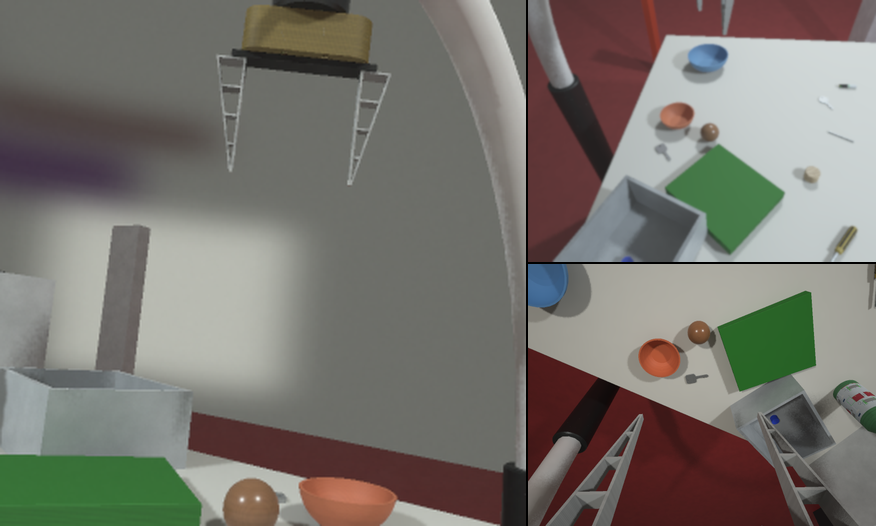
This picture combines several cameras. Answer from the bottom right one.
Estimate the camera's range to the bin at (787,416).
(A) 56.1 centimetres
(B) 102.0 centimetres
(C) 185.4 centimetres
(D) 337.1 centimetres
(A) 56.1 centimetres
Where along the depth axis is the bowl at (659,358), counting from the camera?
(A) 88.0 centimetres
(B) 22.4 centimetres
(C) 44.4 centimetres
(C) 44.4 centimetres
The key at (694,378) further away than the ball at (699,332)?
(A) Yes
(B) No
(A) Yes
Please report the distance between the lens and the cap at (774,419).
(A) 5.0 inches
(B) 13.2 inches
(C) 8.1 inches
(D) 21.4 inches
(D) 21.4 inches
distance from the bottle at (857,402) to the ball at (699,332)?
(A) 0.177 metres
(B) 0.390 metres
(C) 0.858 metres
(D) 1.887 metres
(B) 0.390 metres
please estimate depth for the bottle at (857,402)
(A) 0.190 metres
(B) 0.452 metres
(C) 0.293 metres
(B) 0.452 metres
